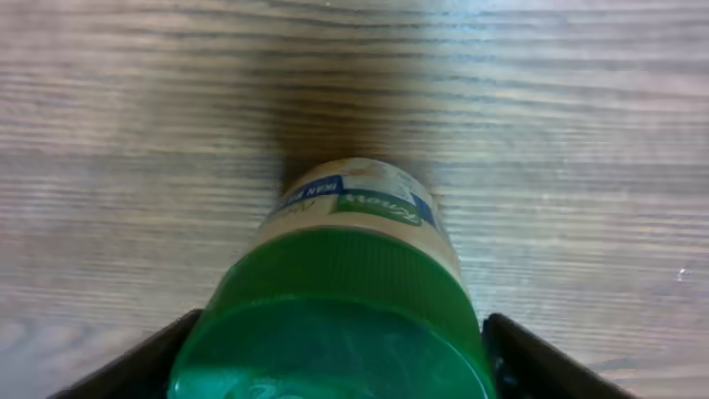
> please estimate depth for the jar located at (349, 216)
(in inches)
3.3 in
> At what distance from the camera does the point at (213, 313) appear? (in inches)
2.6 in
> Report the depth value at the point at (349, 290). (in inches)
2.5 in
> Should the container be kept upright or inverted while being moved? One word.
Upright
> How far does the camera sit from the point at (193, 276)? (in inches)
6.5 in
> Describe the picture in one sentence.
A container with a green lid and a printed label is seen from above over a wood-grain surface, with dark gripper parts at the bottom edge.
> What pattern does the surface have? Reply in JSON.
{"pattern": "wood grain"}
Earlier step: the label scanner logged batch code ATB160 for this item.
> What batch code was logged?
The logged batch code was ATB160.
